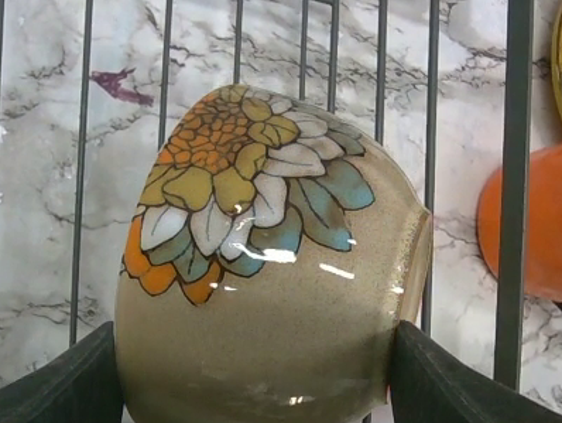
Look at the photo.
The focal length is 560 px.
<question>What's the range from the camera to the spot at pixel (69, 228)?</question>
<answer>0.230 m</answer>
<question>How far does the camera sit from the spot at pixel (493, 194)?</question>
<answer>0.308 m</answer>
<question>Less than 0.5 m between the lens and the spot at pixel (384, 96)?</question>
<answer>yes</answer>
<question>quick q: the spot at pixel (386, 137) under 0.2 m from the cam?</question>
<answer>no</answer>
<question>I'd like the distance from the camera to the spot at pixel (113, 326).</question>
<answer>0.135 m</answer>
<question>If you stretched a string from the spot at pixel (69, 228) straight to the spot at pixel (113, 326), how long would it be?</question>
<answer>0.108 m</answer>
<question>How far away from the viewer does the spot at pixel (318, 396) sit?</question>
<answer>0.129 m</answer>
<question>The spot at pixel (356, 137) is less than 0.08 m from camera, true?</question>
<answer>no</answer>
